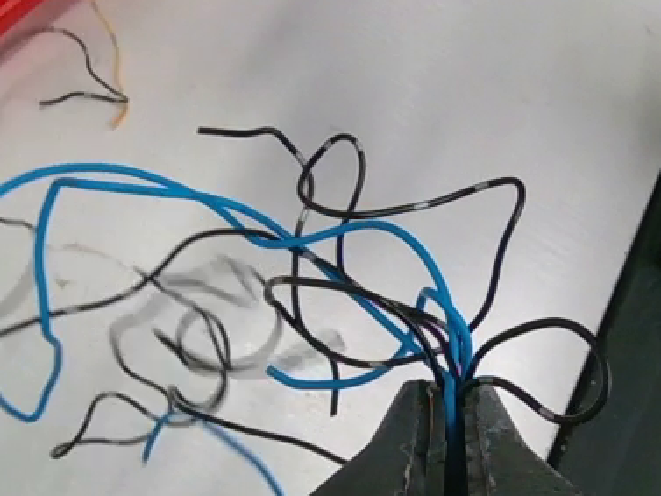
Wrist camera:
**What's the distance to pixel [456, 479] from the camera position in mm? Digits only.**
105

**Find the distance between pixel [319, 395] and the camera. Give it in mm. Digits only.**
349

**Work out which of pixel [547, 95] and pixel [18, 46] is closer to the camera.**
pixel [18, 46]

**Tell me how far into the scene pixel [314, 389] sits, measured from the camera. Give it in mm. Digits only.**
349

